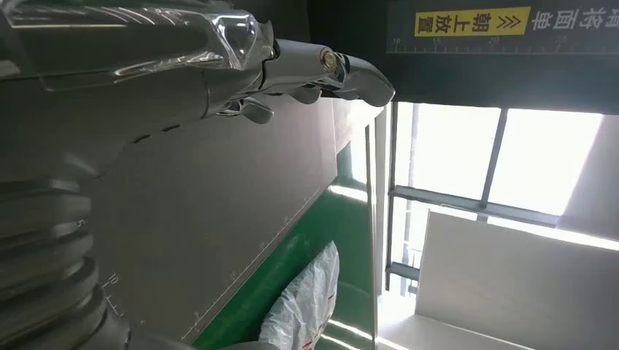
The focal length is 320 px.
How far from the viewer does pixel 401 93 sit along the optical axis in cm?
28.8
